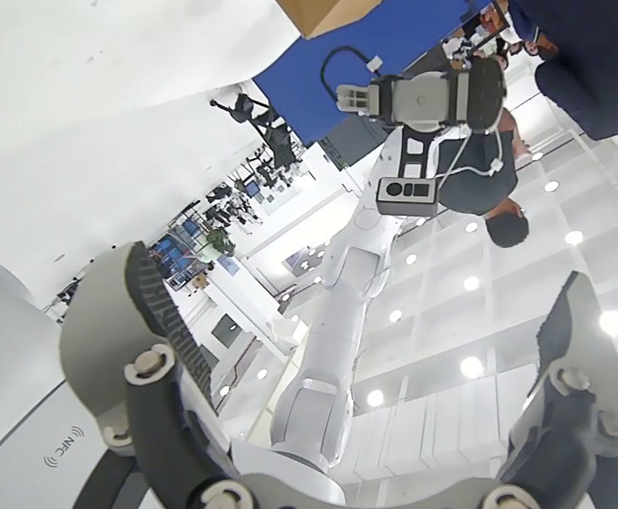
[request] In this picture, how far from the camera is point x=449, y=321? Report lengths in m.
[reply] 6.55 meters
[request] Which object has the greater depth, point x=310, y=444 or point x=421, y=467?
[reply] point x=421, y=467
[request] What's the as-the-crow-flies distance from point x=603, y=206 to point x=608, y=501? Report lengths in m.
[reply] 7.80 meters
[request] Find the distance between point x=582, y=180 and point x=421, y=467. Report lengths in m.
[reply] 5.82 meters
